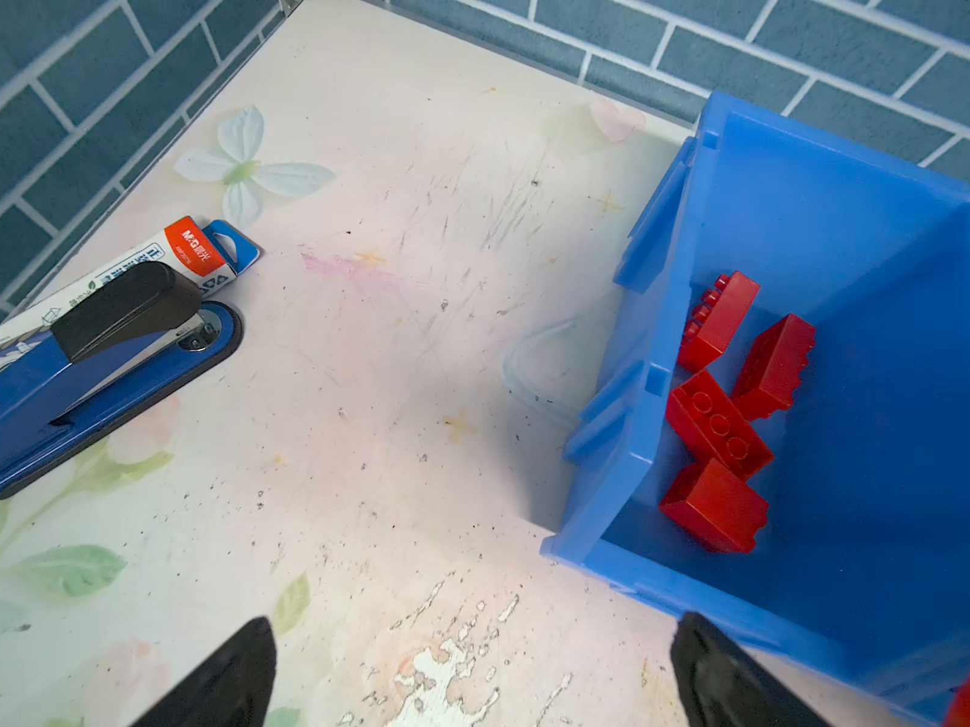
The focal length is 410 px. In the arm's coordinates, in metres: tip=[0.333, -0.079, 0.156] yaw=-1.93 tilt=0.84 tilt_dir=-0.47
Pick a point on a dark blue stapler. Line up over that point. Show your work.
Dark blue stapler: pixel (142, 337)
Where the gripper would land: (442, 582)
Offset right in the picture ≈ -0.169 m
Offset up in the picture ≈ 0.118 m
Picture right, in the arm's axes = (cos(yaw), sin(yaw)) = (cos(-1.93), sin(-1.93)) = (-0.352, -0.936)
Picture up, in the arm's axes = (-sin(yaw), cos(yaw)) = (0.936, -0.352)
Move = offset right × picture right + offset up × picture up = -0.169 × (-0.352, -0.936) + 0.118 × (0.936, -0.352) = (0.170, 0.117) m
Target = tip + move = (0.333, -0.079) + (0.170, 0.117) = (0.503, 0.038) m
Length of the move = √(0.170² + 0.117²) = 0.206 m
Lined up already (within 0.02 m)? 0.206 ≥ 0.02, so no
